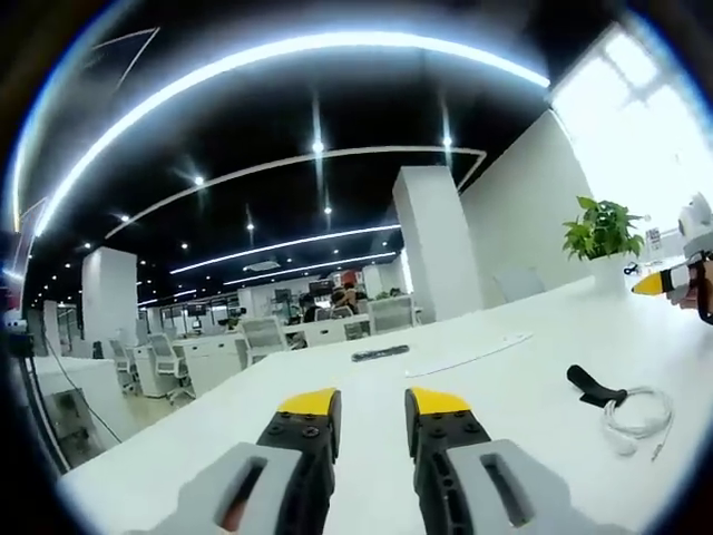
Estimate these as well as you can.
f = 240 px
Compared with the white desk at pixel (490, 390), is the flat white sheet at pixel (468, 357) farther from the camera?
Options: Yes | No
Yes
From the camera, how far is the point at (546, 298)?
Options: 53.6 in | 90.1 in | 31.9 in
31.9 in
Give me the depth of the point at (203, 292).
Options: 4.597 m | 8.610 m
4.597 m
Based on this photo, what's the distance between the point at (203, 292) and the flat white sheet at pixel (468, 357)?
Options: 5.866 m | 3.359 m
5.866 m
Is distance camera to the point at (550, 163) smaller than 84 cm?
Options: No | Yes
No
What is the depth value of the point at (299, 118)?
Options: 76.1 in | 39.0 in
76.1 in
